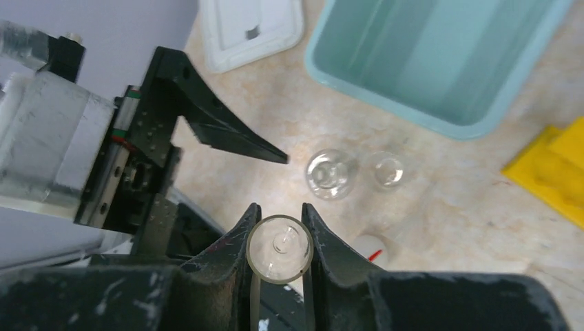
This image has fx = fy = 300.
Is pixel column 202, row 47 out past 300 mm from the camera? yes
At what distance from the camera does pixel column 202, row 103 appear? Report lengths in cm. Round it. 19 cm
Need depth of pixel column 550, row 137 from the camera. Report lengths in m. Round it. 0.35 m
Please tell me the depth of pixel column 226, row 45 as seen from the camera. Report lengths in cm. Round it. 58 cm
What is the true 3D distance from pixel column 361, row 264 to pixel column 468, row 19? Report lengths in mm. 447 mm
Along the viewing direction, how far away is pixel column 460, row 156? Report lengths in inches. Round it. 16 in
